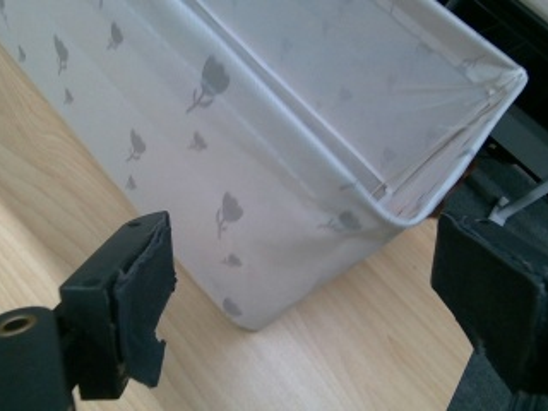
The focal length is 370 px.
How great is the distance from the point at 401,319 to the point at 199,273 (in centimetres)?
21.2

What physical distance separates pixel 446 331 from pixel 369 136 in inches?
9.38

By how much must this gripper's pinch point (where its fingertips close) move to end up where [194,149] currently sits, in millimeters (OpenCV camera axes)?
(-57, -40, 113)

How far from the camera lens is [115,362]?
0.221 feet

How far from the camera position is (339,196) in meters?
0.175

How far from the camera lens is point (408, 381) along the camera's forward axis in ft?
1.125

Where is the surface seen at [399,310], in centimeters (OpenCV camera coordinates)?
(12.9, 10.8, 38.0)

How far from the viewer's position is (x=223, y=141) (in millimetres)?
204

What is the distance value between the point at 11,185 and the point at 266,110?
246 millimetres

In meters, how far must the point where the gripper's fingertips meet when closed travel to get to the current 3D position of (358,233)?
0.081

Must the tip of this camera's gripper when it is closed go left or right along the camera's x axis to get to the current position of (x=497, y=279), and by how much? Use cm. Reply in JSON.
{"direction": "right", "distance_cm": 3.6}

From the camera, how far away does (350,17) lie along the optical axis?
41.1cm

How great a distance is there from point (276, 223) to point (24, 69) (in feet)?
1.012

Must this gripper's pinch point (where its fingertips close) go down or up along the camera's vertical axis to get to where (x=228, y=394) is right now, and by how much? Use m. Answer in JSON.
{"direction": "down", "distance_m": 0.136}

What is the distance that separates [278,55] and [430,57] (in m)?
0.201

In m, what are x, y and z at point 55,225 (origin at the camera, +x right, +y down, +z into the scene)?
(-0.175, 0.016, 0.298)

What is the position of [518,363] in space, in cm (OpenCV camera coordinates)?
(4.6, 3.0, 6.9)

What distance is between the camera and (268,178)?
196 mm

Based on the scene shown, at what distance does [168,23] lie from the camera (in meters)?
0.191

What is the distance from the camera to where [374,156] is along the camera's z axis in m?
0.469

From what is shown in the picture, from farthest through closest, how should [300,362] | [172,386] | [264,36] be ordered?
[264,36]
[300,362]
[172,386]

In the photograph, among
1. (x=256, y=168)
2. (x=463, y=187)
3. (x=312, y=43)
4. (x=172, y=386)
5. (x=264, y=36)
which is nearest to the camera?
(x=256, y=168)

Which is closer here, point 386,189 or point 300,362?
point 300,362

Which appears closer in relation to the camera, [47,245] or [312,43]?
[47,245]

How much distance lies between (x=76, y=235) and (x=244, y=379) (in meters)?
0.176

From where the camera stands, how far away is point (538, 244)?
1.733m

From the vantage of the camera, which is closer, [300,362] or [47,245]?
[47,245]
